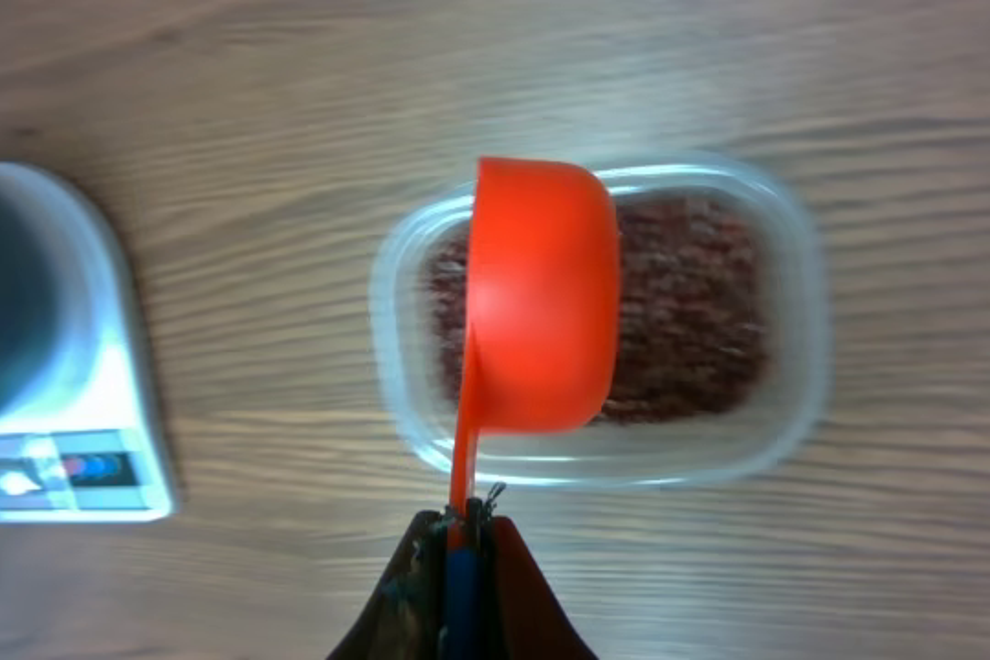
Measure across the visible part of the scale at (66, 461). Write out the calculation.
Physical size ≈ 21.5 cm
Edge pixels: (59, 180), (59, 521)
Size in pixels = 521 - 180 = 341 px
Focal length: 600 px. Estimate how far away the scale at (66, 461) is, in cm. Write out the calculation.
Depth = focal length * physical size / size in pixels = 600 * 21.5 / 341 = 37.8 cm
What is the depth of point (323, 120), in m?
0.30
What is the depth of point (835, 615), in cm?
27.9
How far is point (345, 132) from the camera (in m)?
0.30
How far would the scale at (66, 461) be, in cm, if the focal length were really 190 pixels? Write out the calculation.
Depth = focal length * physical size / size in pixels = 190 * 21.5 / 341 = 12.0 cm
